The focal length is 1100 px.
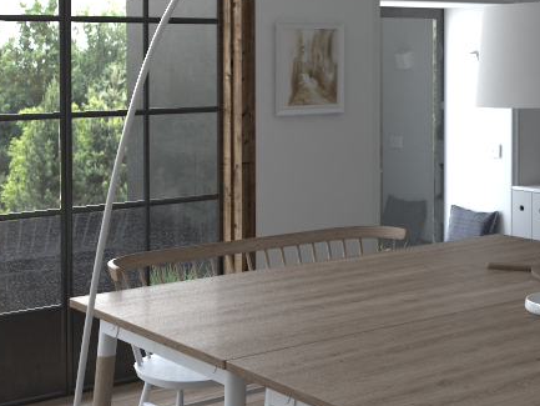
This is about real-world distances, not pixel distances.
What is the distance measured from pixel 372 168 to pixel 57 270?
69.8 inches

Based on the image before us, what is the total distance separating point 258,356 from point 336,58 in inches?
115

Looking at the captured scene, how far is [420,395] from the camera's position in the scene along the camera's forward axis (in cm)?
262

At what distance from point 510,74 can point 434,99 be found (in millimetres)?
3952

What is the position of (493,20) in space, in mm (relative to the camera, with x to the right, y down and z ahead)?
(628, -511, 3046)

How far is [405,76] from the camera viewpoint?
6752 millimetres

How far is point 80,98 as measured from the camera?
5018 millimetres

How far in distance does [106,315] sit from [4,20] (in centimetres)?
184

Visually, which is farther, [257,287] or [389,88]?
[389,88]

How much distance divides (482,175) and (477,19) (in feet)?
3.14

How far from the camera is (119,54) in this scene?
510 cm

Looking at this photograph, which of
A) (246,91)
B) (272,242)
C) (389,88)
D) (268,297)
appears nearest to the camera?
(268,297)

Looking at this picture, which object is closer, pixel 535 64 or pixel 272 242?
pixel 535 64

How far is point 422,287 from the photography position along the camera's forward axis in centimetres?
377

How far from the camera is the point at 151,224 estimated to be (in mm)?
5306

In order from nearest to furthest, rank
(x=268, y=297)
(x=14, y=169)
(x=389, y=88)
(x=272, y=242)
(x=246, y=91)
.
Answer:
(x=268, y=297) < (x=272, y=242) < (x=14, y=169) < (x=246, y=91) < (x=389, y=88)

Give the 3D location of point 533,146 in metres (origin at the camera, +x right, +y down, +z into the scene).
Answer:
(1.59, -0.34, 6.61)

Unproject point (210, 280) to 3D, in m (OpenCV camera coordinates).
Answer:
(-0.21, 0.27, 3.94)

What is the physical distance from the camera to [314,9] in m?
5.55

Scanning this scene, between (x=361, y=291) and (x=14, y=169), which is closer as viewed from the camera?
(x=361, y=291)

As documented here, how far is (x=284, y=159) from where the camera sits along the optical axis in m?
5.54

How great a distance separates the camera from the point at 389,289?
148 inches

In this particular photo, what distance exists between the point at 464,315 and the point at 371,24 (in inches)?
107
